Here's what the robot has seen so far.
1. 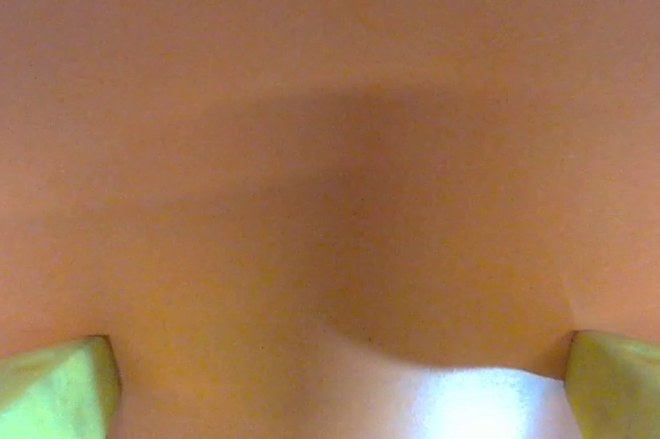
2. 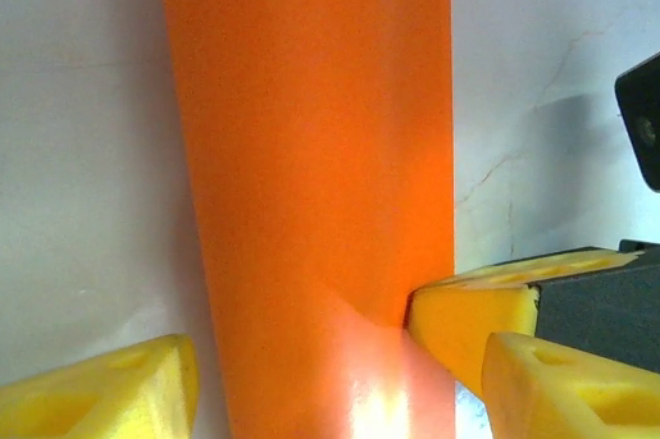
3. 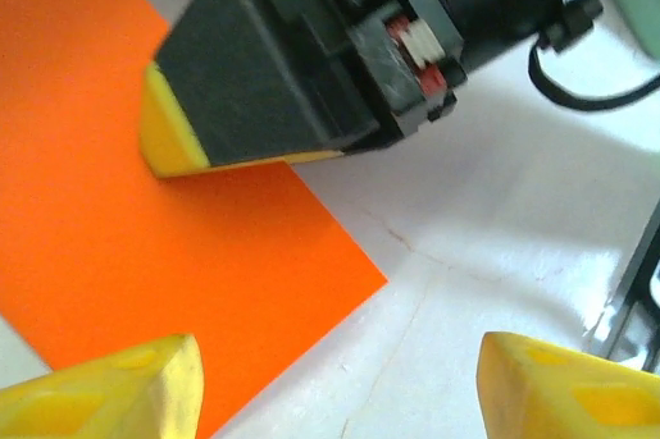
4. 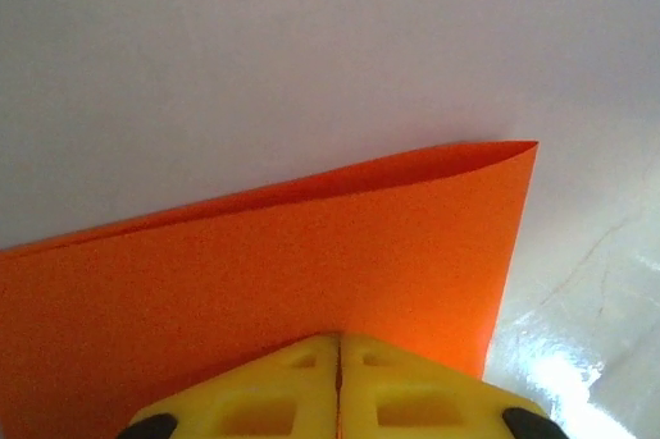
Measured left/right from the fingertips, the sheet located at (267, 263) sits 1 cm left.
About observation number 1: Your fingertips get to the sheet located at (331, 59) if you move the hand 0 cm left, 5 cm up and 1 cm forward.
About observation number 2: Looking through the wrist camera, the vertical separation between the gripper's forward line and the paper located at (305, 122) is 3 cm up.
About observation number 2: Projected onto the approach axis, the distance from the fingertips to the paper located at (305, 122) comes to 4 cm.
